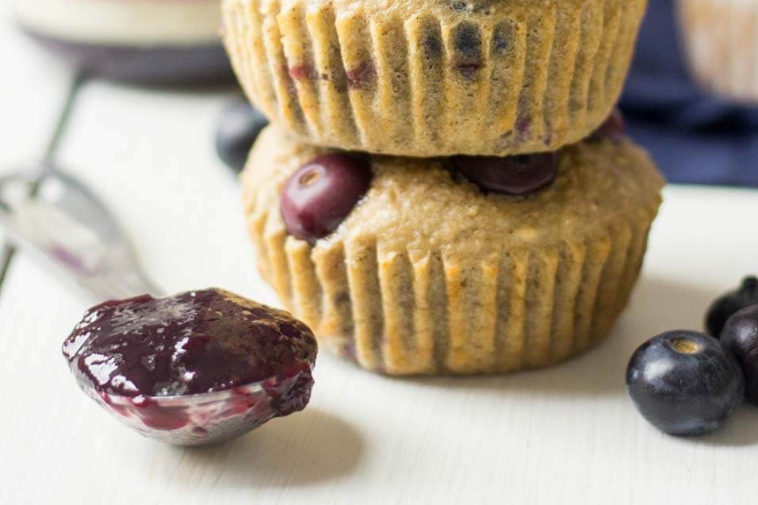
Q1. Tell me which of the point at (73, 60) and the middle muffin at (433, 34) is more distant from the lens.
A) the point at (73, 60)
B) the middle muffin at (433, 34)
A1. A

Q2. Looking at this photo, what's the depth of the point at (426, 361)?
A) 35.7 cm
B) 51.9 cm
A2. B

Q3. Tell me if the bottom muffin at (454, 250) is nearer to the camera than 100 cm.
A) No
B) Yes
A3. B

